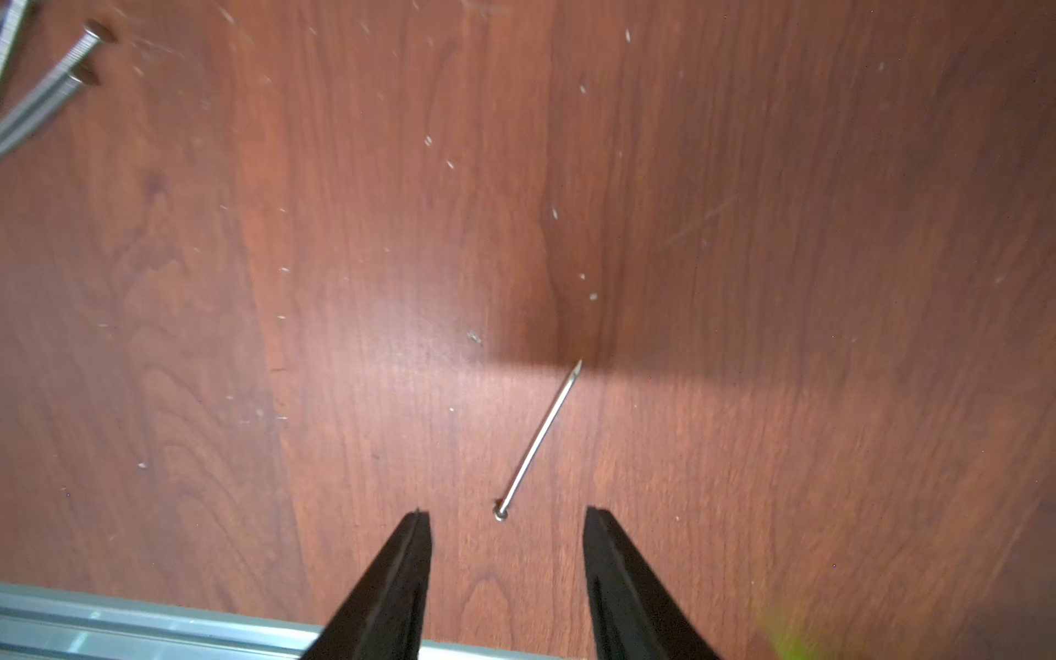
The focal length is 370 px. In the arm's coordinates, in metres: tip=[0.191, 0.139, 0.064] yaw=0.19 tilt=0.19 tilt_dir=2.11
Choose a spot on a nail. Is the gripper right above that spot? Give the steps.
Nail: pixel (573, 374)
Spot straight below the gripper: (522, 413)
Error right in the image ~ 0.020 m
Error up in the image ~ 0.018 m
Image right, in the arm's axes = (cos(yaw), sin(yaw)) = (cos(0.19), sin(0.19)) = (0.982, 0.189)
Image up, in the arm's axes = (-sin(yaw), cos(yaw)) = (-0.189, 0.982)
Move = error right * image right + error up * image up = 0.020 * (0.982, 0.189) + 0.018 * (-0.189, 0.982) = (0.016, 0.021) m
New position = tip + move = (0.191, 0.139) + (0.016, 0.021) = (0.207, 0.160) m
Length of the move = sqrt(0.016**2 + 0.021**2) = 0.026 m
Lined up (within 0.02 m)? 0.026 >= 0.02, so no
